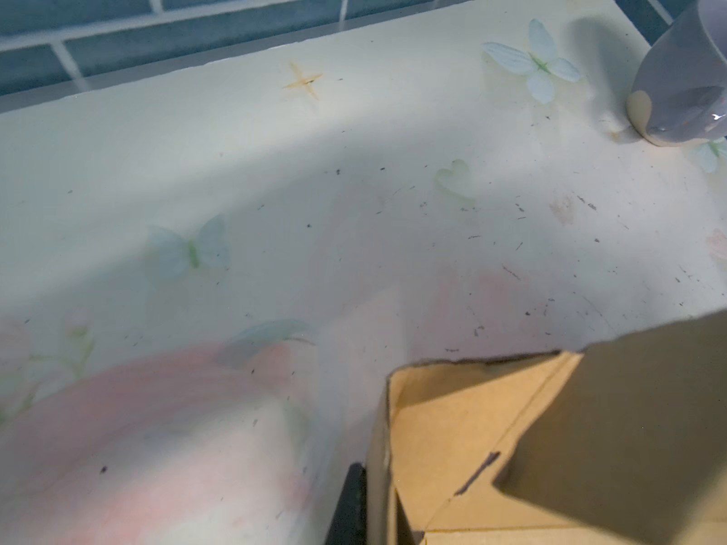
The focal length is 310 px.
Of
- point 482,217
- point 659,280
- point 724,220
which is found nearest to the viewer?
point 482,217

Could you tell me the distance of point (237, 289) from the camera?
181mm

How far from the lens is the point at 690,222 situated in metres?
0.314

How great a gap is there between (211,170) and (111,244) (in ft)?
0.229

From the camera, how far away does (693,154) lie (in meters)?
0.357

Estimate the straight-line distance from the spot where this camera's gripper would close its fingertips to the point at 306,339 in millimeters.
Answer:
99

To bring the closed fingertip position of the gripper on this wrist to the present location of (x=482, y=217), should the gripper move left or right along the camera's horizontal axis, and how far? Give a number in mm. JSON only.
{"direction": "right", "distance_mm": 95}

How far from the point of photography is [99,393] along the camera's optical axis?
14.7cm

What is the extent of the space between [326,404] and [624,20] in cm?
56.5

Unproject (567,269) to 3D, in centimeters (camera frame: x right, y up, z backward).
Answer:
(16.8, 0.1, -25.1)

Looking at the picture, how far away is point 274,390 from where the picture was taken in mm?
166

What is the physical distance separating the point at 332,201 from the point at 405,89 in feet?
0.420

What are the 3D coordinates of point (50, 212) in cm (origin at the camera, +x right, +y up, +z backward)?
(-17.2, 3.1, -17.2)

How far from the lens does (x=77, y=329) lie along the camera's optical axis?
15.5cm

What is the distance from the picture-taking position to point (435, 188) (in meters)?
0.244

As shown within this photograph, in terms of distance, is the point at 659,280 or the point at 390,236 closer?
the point at 390,236

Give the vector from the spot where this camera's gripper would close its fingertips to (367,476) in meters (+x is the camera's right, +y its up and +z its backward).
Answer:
(0.001, 0.004, 0.007)

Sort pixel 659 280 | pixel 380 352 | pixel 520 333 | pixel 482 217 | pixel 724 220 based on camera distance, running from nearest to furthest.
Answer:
pixel 380 352 → pixel 520 333 → pixel 482 217 → pixel 659 280 → pixel 724 220

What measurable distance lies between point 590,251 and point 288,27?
0.320 metres

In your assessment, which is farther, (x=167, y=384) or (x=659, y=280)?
(x=659, y=280)

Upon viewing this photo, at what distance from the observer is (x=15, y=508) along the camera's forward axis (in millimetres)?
126

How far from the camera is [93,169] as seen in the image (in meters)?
0.186

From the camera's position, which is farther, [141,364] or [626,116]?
[626,116]

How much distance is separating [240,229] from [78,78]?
157mm

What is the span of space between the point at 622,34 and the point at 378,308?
1.559ft

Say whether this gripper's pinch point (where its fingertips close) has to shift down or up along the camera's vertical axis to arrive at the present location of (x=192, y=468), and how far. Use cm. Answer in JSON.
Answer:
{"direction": "down", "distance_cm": 3.3}

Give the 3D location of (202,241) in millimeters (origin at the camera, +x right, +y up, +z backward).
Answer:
(-97, 16, -186)
